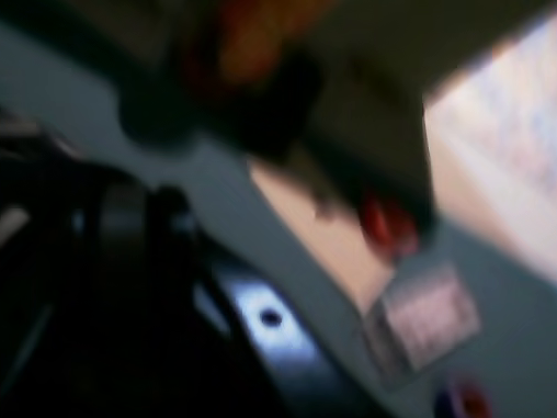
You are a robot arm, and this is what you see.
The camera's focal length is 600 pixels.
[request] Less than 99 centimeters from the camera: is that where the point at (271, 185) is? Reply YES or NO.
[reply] YES
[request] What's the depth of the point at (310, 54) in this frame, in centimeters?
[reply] 60.5 centimeters
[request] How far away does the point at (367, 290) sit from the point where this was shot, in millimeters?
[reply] 487 millimeters
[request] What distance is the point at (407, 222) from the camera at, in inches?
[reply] 22.4 inches
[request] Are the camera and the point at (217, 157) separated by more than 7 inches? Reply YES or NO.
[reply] YES
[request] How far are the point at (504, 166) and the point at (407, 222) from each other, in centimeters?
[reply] 26.9 centimeters
